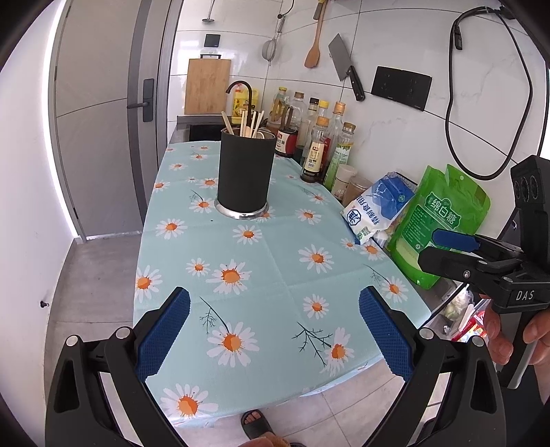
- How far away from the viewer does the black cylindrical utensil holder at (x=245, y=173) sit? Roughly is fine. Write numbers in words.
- Three hundred seventy-four millimetres
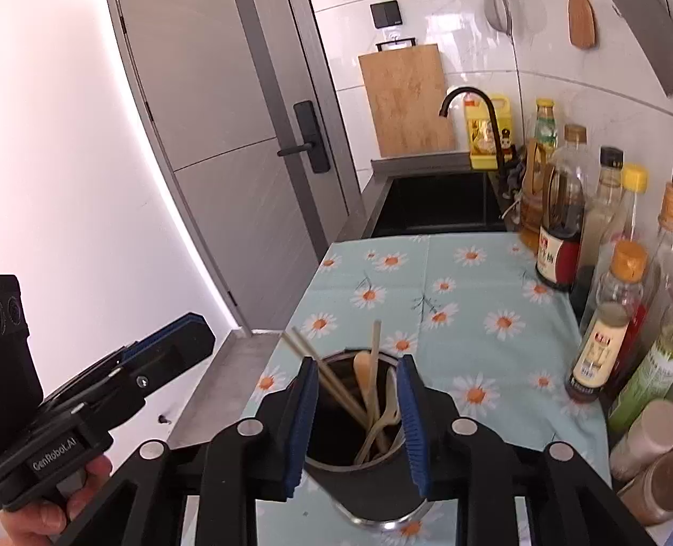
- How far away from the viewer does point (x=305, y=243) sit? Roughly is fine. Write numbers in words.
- One thousand four hundred thirty-six millimetres
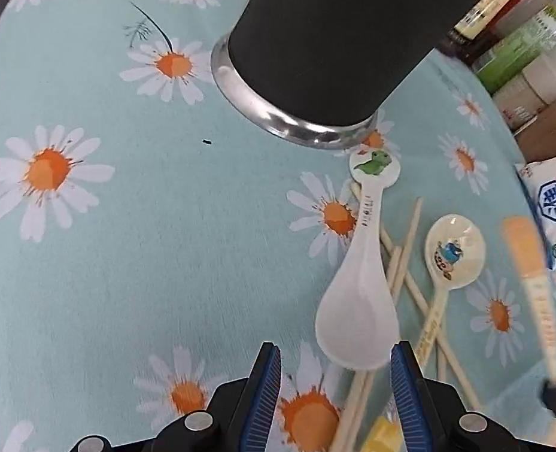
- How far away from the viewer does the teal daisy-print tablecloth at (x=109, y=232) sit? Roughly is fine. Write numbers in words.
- One hundred forty-five millimetres
